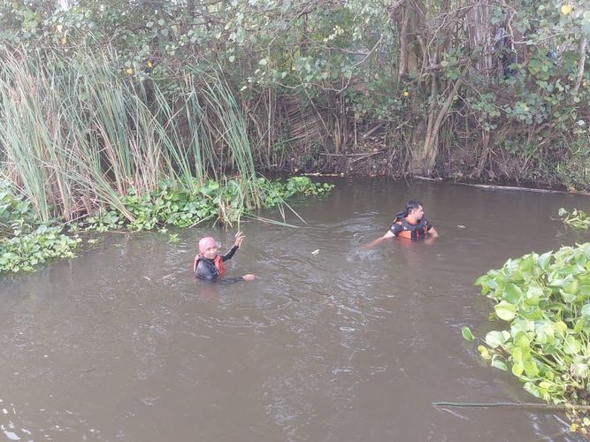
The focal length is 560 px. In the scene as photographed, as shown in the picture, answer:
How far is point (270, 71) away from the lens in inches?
303

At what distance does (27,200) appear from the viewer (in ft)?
22.8

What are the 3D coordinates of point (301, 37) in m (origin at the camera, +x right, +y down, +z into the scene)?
(0.09, -2.73, 8.29)

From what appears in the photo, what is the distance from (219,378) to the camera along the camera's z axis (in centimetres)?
375

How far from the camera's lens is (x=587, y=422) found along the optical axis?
305 centimetres

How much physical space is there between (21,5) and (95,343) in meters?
5.36

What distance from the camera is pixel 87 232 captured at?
7.04 meters

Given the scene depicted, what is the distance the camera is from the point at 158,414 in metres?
3.38

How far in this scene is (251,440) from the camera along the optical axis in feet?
10.3

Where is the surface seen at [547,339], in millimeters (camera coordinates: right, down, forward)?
(1586, 749, 3525)

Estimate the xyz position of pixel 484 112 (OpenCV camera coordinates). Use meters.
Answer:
(3.06, -1.75, 9.05)

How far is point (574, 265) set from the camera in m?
3.97

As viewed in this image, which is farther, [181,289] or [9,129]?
[9,129]

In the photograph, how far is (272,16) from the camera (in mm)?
6939

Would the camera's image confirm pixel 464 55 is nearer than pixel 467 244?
No

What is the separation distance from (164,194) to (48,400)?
4340 mm

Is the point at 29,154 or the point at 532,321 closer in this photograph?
the point at 532,321

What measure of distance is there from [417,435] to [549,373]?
0.97 metres

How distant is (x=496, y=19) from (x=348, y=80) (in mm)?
3036

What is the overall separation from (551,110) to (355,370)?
6929 millimetres

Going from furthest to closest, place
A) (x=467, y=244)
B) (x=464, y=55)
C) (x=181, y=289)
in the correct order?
(x=464, y=55)
(x=467, y=244)
(x=181, y=289)

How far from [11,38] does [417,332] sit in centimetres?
637

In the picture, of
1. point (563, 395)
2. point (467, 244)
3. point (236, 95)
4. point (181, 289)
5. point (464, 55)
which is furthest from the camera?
point (236, 95)
